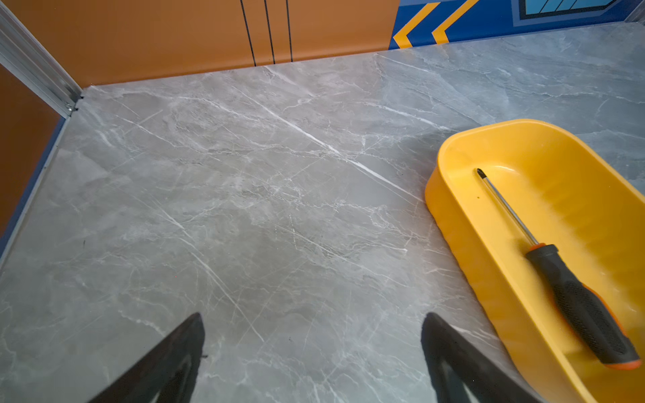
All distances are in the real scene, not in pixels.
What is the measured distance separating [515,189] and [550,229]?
5.4 cm

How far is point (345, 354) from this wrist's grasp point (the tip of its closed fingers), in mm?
143

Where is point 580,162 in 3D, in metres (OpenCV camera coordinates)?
(0.281, -0.036, 0.240)

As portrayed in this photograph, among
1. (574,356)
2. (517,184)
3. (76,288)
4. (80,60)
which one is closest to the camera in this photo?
(574,356)

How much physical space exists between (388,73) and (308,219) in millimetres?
312

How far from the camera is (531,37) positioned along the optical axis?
0.47 metres

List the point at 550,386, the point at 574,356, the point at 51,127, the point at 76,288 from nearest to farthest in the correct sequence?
the point at 550,386 → the point at 574,356 → the point at 76,288 → the point at 51,127

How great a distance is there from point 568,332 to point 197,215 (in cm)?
40.3

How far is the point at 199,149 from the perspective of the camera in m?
0.33

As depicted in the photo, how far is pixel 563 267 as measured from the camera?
0.22 m

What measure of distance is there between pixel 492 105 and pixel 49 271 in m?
0.63

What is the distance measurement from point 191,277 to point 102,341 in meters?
0.09

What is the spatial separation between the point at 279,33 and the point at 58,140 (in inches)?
15.38

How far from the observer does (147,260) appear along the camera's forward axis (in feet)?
0.83

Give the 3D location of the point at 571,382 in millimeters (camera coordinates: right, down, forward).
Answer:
(161, 109, 143)

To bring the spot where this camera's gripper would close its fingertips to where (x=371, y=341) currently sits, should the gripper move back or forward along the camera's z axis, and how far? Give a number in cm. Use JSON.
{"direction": "forward", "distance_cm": 11.7}

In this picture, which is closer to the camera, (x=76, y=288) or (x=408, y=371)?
(x=408, y=371)

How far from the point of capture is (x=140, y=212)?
0.926 ft

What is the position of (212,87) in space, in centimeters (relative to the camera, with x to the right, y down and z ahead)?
(-18.7, -18.5, 40.4)

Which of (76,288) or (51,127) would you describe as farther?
(51,127)

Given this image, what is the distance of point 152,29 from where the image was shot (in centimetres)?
37.3

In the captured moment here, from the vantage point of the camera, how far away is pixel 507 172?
29.8cm

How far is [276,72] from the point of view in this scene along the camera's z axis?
0.42 meters

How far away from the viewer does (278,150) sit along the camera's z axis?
1.079 feet

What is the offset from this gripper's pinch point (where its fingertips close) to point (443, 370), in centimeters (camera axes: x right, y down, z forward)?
(4.8, 0.9, -1.1)

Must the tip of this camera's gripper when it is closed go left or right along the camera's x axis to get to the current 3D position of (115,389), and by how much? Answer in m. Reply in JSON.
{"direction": "left", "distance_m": 0.051}

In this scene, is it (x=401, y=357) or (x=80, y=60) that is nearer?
(x=401, y=357)
